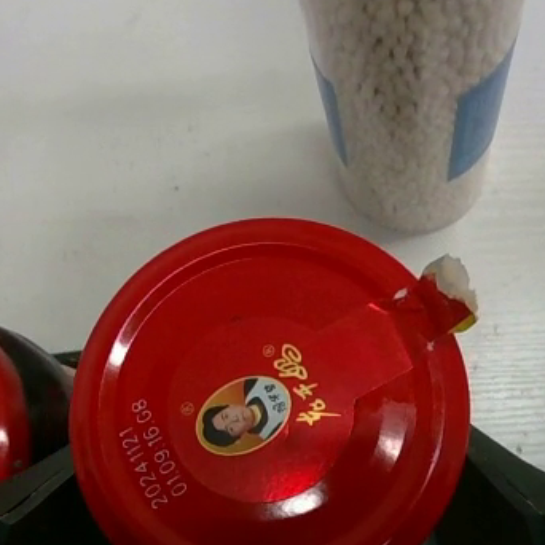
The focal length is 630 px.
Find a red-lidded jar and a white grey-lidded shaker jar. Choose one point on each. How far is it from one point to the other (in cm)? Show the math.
Red-lidded jar: pixel (268, 418), depth ≈ 9.8 cm
White grey-lidded shaker jar: pixel (415, 35), depth ≈ 14.4 cm
Gap in the image plane ≈ 8.8 cm
Depth gap = 14.4 - 9.8 = 4.6 cm
Straight-line distance = sqrt(gap in the image plane^2 + depth gap^2) = sqrt(8.8^2 + 4.6^2) = 9.9 cm
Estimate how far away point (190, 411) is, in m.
0.10
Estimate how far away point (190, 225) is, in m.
0.27
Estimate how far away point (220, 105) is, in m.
0.28
